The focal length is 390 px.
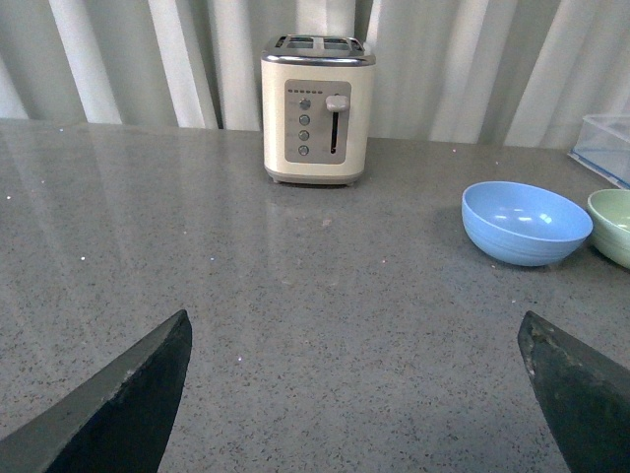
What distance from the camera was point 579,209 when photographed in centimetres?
42.7

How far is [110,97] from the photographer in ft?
2.531

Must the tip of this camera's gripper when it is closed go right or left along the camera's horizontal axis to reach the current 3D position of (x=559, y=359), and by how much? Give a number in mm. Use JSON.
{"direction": "right", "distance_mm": 44}

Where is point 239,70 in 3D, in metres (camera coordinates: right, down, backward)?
(-0.140, -0.320, -0.728)

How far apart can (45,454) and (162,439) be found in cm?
3.2

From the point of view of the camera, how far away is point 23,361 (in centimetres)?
29.9

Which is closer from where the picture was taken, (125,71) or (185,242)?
(185,242)

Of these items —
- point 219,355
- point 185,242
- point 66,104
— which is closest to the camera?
point 219,355

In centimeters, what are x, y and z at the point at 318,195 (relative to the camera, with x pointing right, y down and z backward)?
(0.5, -6.7, -56.2)

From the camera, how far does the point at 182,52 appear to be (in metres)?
0.706

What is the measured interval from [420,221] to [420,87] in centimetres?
36.5

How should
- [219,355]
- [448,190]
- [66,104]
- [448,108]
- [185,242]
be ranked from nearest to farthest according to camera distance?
[219,355] → [185,242] → [448,190] → [448,108] → [66,104]

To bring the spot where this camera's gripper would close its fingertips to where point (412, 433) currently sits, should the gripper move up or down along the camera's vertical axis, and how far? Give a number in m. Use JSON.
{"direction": "down", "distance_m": 0.107}

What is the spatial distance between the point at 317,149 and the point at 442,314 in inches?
11.10

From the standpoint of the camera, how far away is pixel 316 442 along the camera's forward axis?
0.254 metres

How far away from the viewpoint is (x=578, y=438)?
0.081 meters

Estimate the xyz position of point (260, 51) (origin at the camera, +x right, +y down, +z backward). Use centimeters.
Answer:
(-10.0, -35.1, -72.0)

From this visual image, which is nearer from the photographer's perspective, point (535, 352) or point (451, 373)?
point (535, 352)

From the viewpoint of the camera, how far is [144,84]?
78.5cm

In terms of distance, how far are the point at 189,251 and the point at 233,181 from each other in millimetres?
191

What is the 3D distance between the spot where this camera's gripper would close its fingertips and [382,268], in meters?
0.323

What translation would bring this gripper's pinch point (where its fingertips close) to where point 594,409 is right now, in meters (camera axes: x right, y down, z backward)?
(0.046, 0.011, 0.025)

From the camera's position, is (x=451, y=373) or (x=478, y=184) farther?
(x=478, y=184)

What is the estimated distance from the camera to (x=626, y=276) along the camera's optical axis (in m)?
0.422

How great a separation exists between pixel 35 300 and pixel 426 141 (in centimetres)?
70.0

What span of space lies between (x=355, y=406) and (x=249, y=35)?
0.660m

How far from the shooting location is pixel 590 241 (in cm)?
47.5
